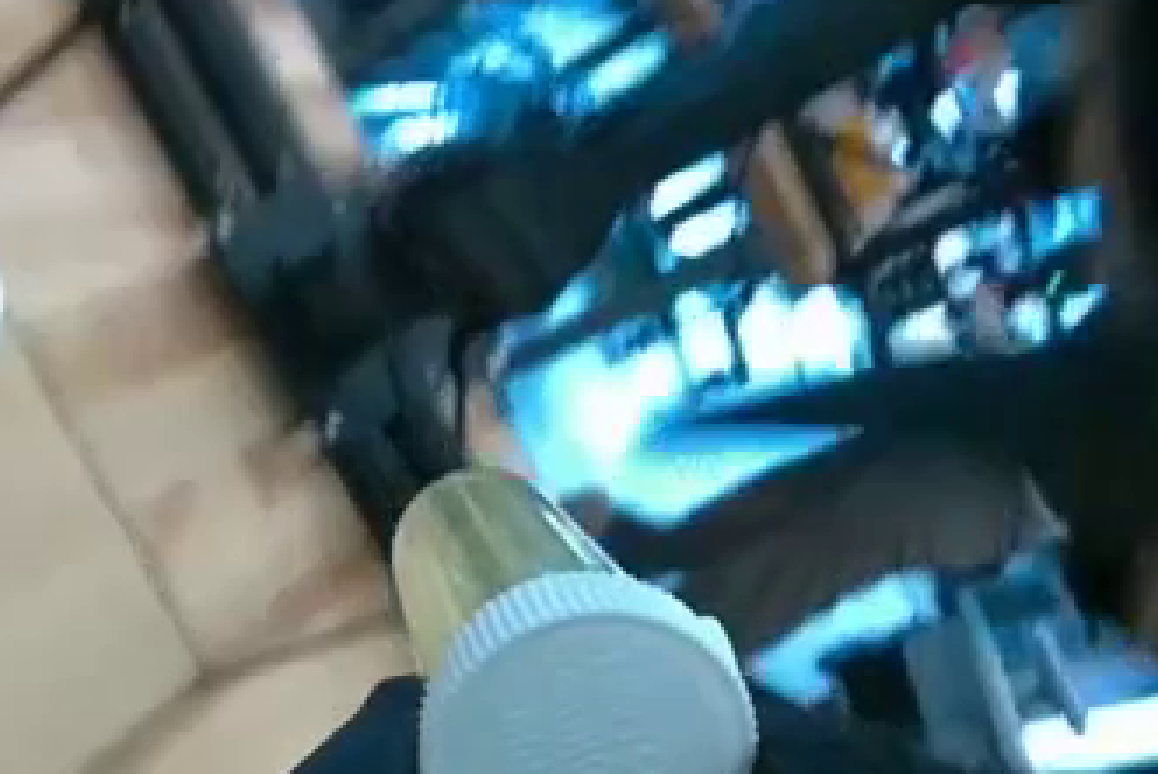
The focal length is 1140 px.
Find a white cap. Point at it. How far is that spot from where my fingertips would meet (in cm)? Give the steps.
Where the fingertips would meet: at (560, 731), depth ~ 11.0 cm
White cap: at (589, 712), depth ~ 8.6 cm
Ahead = object depth - fingertip depth = 8.6 - 11.0 = -2.4 cm
Right of the fingertips ~ 0.0 cm
Down from the fingertips ~ -0.5 cm
Straight-line distance = sqrt(ahead**2 + right**2 + down**2) = sqrt((-2.4)**2 + 0.0**2 + (-0.5)**2) = 2.5 cm
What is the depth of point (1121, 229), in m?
0.17
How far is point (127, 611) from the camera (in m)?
0.39
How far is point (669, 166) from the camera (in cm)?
46.2
